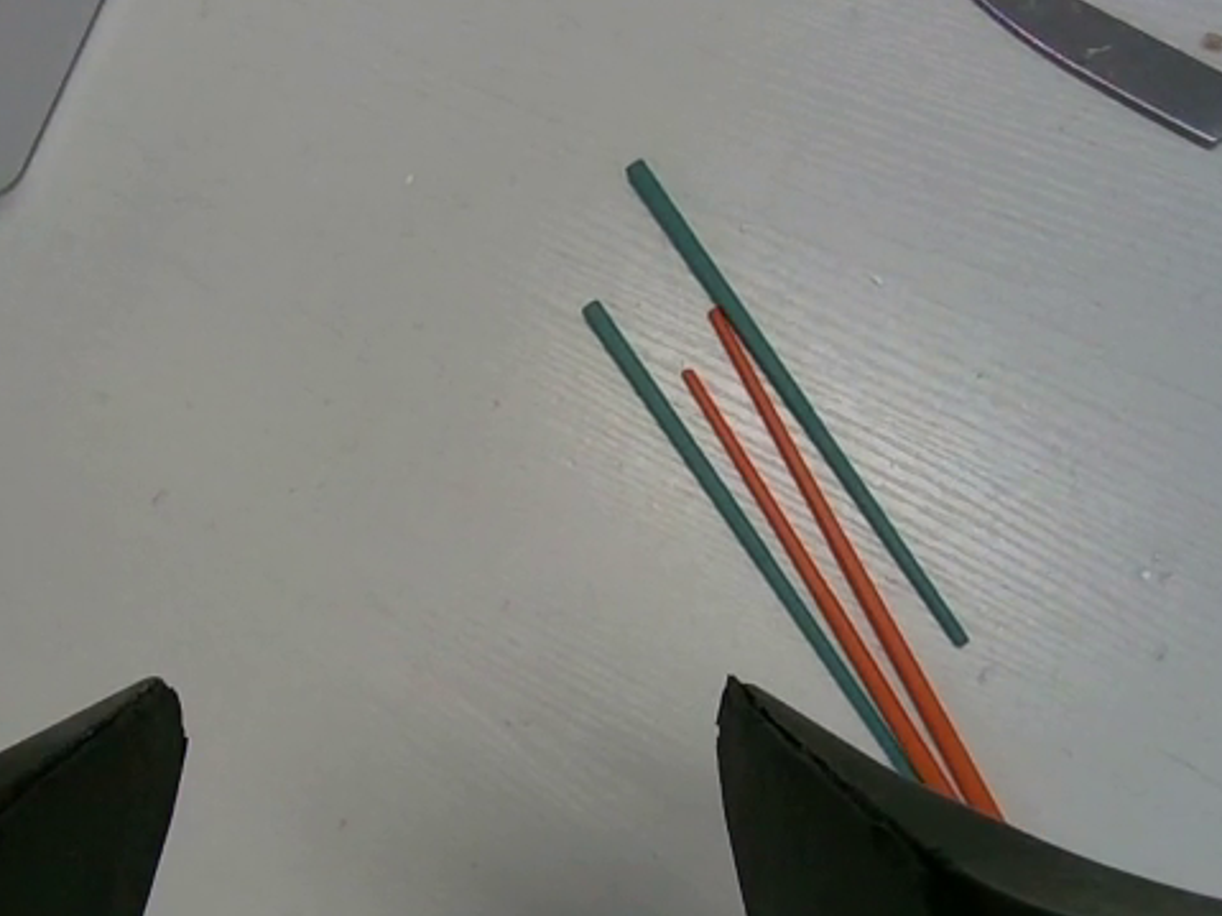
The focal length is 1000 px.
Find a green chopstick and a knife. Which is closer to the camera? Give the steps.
Green chopstick: at (639, 177), depth: about 33.3 cm
Knife: at (1156, 80), depth: about 29.3 cm
Comparison: 29.3 < 33.3
Closer to the camera: knife
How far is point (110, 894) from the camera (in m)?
0.12
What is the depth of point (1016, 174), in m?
0.30
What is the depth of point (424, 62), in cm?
36.1
